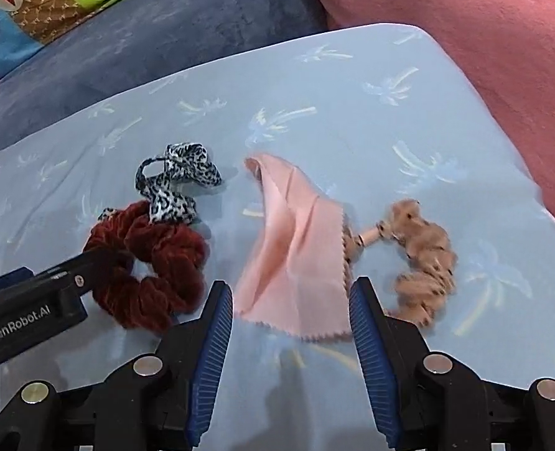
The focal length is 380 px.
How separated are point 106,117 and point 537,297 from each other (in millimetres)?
412

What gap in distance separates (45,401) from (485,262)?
189mm

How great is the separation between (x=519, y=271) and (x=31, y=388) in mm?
200

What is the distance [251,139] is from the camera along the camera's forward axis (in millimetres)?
280

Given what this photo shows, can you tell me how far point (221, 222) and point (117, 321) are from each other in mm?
88

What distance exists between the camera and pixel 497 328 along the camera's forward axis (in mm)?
153

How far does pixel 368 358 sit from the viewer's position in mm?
96

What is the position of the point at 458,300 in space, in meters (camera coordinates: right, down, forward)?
(0.086, 0.037, 0.167)

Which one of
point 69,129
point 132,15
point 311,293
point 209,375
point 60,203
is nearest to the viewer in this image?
point 209,375

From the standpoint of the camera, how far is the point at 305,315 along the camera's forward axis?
177 millimetres

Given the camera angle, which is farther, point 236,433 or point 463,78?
point 463,78

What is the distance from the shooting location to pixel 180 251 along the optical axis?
0.682ft

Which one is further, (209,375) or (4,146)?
(4,146)

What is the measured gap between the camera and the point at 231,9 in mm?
570

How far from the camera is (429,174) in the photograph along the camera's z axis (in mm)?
216

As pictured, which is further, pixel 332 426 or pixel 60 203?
pixel 60 203

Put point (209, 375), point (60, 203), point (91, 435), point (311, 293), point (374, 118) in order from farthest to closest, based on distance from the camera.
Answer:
point (60, 203) → point (374, 118) → point (311, 293) → point (209, 375) → point (91, 435)

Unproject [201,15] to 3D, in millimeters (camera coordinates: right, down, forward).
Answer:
(-127, -343, 559)

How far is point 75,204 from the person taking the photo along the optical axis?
301mm

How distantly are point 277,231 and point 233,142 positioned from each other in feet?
0.368

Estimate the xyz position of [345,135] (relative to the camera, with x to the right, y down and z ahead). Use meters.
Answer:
(0.046, -0.061, 0.255)

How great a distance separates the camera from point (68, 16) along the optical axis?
717mm

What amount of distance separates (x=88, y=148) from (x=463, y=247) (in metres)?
0.343
